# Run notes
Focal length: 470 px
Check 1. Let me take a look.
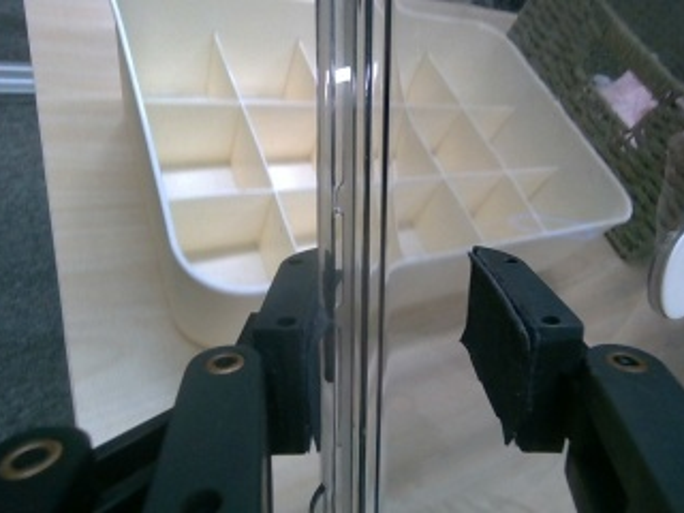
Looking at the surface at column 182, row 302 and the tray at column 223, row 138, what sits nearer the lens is the surface at column 182, row 302.
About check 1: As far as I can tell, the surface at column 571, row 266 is 37.0 cm from the camera.
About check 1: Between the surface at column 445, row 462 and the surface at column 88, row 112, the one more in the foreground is the surface at column 445, row 462.
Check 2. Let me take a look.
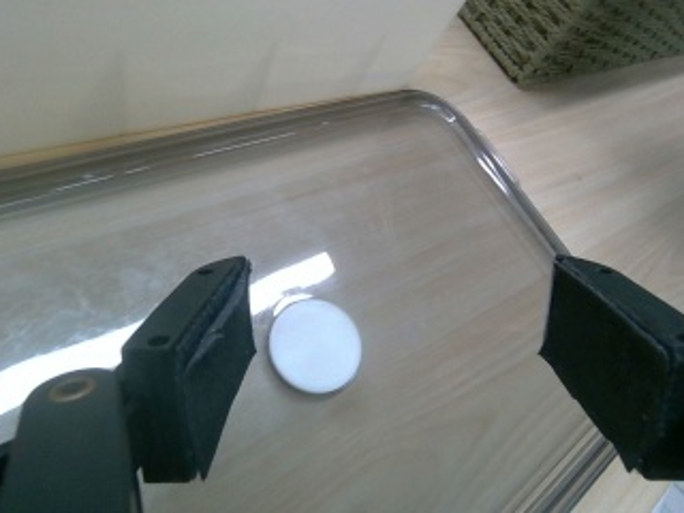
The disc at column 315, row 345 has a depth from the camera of 17.1 cm.
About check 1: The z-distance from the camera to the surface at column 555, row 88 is 43.3 cm.
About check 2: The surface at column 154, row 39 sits 15.1 cm from the camera.
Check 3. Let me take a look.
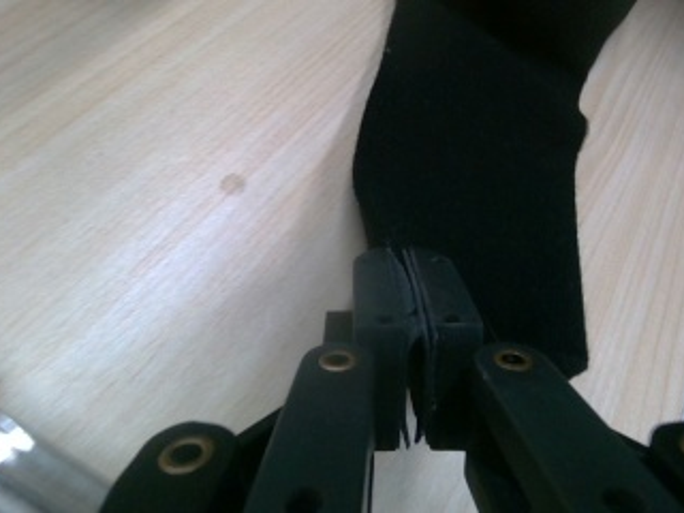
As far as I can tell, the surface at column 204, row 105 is 12.8 cm from the camera.
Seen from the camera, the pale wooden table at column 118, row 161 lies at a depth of 11.5 cm.
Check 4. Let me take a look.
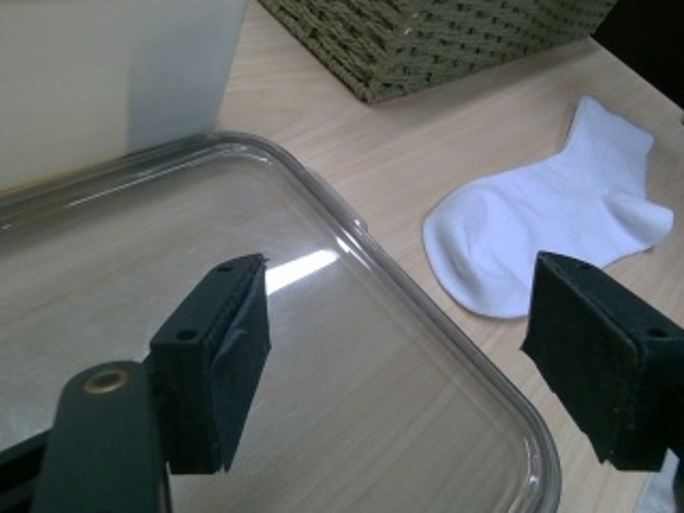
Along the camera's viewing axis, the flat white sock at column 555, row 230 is 26.8 cm out.
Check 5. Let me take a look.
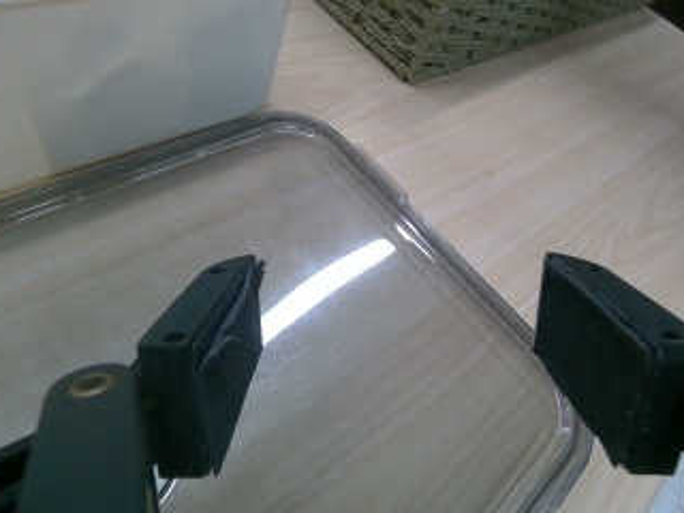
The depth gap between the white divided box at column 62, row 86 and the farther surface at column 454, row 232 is 7.1 cm.
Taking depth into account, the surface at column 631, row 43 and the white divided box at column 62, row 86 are 46.1 cm apart.
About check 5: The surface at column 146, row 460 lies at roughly 5.4 cm from the camera.
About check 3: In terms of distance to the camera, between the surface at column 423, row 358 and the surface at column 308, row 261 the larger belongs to the surface at column 308, row 261.
